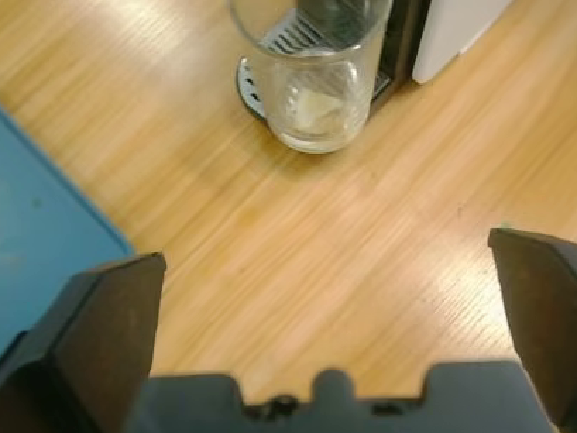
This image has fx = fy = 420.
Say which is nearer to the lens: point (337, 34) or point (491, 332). point (491, 332)
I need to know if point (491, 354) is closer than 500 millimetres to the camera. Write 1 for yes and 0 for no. 1
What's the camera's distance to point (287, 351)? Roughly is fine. roughly 249 millimetres
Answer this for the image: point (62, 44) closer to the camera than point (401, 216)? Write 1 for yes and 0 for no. 0
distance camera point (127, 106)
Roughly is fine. roughly 318 millimetres
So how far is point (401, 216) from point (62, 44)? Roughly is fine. roughly 272 millimetres
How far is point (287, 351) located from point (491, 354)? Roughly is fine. roughly 126 millimetres
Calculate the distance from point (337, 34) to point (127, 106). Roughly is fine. roughly 151 millimetres
